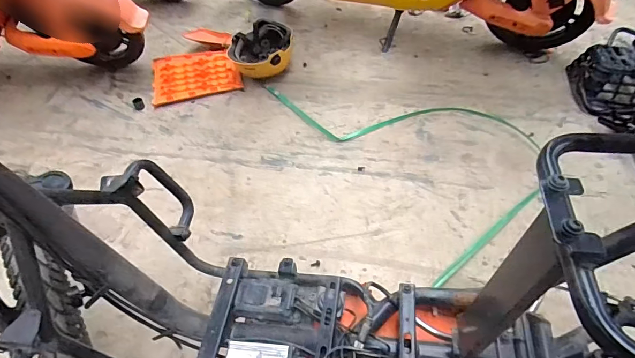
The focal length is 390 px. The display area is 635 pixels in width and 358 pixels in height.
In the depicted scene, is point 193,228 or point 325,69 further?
point 325,69

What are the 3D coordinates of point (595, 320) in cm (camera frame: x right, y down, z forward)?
(18.9, 9.6, 26.5)

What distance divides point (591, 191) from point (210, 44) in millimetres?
1397

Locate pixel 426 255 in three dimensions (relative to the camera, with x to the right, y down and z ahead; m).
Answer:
(0.277, 0.195, 0.990)

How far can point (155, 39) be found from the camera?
170.0cm

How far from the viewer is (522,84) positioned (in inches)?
56.74

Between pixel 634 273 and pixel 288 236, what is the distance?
86.8 cm

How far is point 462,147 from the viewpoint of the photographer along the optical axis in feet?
4.019

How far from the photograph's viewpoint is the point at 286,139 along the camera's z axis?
1283 mm

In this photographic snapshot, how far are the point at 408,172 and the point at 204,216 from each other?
604 mm

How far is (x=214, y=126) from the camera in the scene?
133.0 cm

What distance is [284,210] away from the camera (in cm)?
110.1

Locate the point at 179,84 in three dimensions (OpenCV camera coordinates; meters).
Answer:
(-0.511, -0.349, 1.446)

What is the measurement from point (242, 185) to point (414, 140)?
0.564 m

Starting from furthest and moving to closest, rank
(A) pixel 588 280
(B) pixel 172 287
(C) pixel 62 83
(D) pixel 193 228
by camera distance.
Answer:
(C) pixel 62 83 > (D) pixel 193 228 > (B) pixel 172 287 > (A) pixel 588 280

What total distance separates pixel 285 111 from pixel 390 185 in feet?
1.548

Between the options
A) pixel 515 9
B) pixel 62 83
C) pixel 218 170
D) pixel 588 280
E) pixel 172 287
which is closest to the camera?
pixel 588 280

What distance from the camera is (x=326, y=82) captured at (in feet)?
4.813

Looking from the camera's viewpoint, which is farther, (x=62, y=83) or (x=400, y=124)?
(x=62, y=83)

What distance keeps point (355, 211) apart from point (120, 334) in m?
0.639

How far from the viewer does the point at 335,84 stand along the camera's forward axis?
57.37 inches

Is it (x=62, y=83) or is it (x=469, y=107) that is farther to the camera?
(x=62, y=83)

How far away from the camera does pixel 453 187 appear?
3.709 feet
